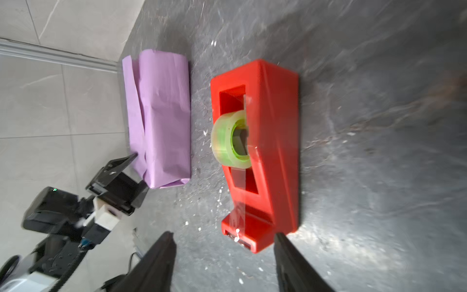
if the hand moves 13 cm straight ahead, does it still fall short of the lilac paper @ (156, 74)
yes

Work out how far the gripper fingertips are from the green roll. In centimeters, please.
6.9 cm

how much to move the arm left or right and up or down so it lines up with the lilac paper
In centimeters, please.
left: 10.0 cm, up: 6.6 cm

